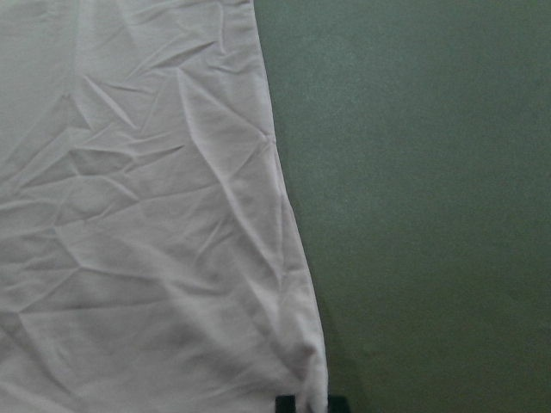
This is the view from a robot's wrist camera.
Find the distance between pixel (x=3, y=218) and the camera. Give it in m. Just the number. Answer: 0.199
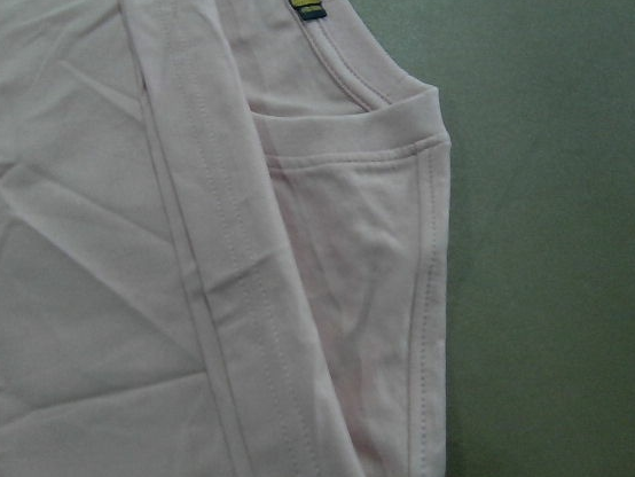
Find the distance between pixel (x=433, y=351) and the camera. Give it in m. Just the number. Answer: 0.175
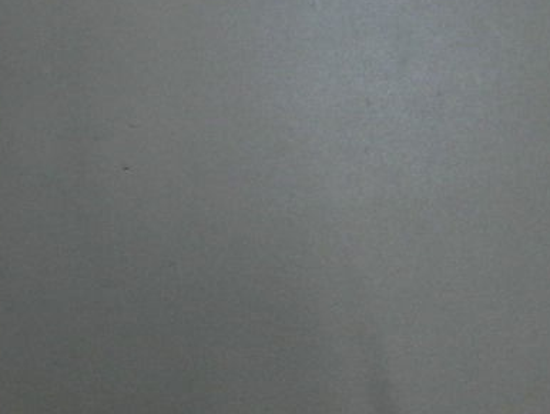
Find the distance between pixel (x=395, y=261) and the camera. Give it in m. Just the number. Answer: 0.293
